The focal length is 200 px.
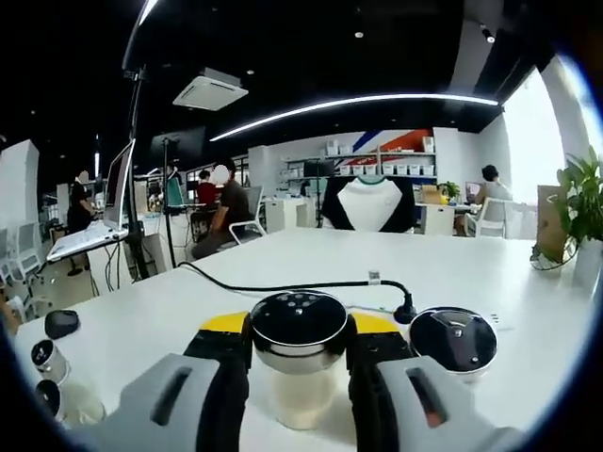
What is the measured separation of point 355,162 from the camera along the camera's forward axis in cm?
480.3

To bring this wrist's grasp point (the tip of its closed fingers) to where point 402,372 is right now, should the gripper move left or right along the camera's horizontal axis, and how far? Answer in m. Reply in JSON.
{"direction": "right", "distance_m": 0.023}

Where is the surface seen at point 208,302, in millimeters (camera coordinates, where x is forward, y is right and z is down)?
(320, -166, 143)

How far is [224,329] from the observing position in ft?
0.270

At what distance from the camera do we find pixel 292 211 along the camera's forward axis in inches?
138.26

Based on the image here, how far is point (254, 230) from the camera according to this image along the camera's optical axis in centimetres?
197.1

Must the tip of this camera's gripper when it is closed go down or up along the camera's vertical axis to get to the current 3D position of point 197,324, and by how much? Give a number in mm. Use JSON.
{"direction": "down", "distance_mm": 99}

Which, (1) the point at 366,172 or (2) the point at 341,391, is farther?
(1) the point at 366,172

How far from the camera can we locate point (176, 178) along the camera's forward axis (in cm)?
146.7

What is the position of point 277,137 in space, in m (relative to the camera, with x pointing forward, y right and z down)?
(5.666, -0.653, -2.686)

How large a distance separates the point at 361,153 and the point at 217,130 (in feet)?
12.296

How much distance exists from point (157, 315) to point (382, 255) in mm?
572

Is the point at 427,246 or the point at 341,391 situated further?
the point at 427,246

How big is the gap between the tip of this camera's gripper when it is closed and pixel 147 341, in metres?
0.264

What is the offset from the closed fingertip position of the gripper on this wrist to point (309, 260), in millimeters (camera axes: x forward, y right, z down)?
(414, 18, 41)

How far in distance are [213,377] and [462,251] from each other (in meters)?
0.716

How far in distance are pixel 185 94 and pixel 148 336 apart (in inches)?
127.81

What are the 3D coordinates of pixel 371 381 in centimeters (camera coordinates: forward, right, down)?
(4.7, 2.4, 5.1)

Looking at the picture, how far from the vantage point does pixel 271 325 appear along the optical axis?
3.70 inches

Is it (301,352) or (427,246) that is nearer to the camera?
(301,352)

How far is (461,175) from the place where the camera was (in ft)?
10.968

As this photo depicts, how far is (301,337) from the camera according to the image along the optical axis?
0.282ft

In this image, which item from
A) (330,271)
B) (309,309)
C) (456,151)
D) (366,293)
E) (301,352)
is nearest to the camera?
(301,352)

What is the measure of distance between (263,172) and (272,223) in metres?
2.993

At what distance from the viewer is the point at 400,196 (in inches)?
34.09

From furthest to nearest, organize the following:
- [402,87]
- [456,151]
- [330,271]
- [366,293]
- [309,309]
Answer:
[456,151], [402,87], [330,271], [366,293], [309,309]

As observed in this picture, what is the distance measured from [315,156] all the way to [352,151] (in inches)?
42.42
